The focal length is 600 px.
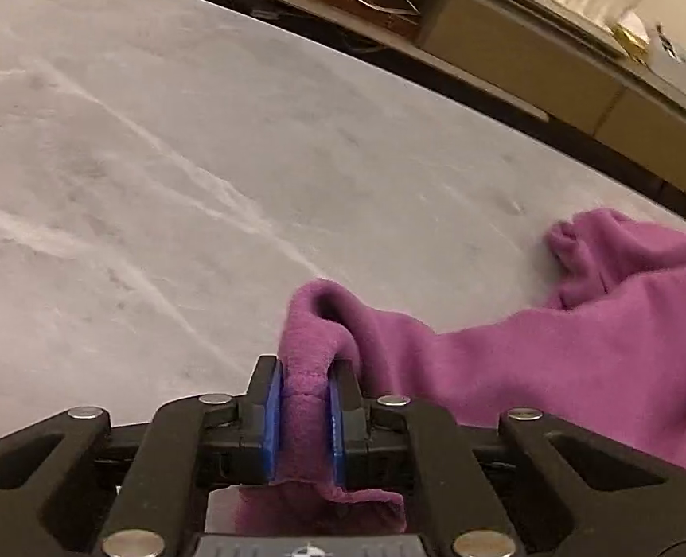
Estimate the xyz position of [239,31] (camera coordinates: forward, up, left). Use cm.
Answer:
(48.5, 21.3, 8.9)

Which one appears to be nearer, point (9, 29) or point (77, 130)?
point (77, 130)

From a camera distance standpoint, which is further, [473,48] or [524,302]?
[473,48]

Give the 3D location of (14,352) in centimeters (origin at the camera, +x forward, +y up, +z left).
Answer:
(21.2, -3.1, 12.9)

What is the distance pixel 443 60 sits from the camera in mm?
1481

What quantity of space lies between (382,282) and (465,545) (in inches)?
10.88

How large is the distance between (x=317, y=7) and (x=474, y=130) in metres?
1.04

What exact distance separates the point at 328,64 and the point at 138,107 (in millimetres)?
208

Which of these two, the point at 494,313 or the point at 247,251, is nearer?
the point at 247,251

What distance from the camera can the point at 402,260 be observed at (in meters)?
0.36

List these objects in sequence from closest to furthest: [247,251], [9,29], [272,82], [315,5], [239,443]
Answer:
[239,443]
[247,251]
[9,29]
[272,82]
[315,5]

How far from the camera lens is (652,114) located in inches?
59.24

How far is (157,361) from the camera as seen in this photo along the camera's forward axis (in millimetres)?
242

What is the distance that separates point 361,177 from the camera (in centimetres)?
40.2

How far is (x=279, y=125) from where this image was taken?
0.41m

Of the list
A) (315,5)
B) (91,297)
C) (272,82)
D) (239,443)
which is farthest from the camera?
(315,5)

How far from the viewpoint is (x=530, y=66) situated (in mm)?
1460

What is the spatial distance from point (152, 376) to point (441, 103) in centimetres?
41.5

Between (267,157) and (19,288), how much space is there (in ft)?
0.61

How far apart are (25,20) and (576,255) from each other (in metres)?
0.44

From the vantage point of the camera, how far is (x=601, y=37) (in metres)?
1.44

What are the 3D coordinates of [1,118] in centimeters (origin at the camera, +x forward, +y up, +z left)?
(29.5, 8.9, 19.4)

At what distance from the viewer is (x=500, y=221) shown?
443mm
